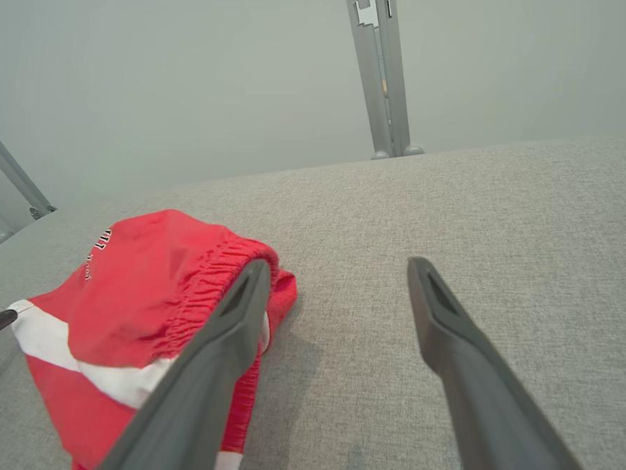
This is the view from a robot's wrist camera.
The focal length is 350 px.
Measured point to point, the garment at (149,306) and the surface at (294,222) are 18.2 cm apart.
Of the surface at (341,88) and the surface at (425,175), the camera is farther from the surface at (341,88).
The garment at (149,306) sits 15.9 cm from the camera.
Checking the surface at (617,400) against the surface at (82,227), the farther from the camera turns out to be the surface at (82,227).
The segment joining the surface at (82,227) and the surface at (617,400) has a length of 55.5 cm.
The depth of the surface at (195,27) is 64.6 cm.
